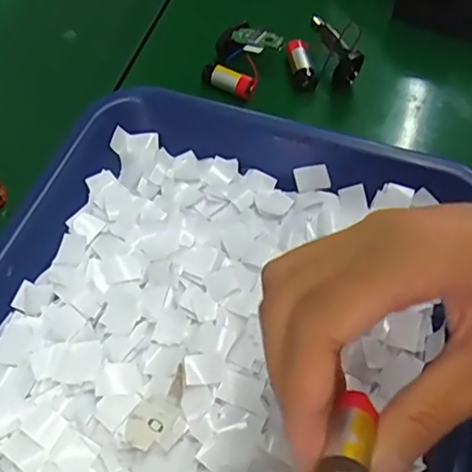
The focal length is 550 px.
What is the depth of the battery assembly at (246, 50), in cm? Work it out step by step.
Opposite edges: (262, 28), (229, 95)
True size ≈ 5.3 cm
Size in pixels = sqrt((262 - 229)^2 + (95 - 28)^2) = 75 px
Depth = focal length * true size / size in pixels = 550 * 5.3 / 75 = 38.9 cm
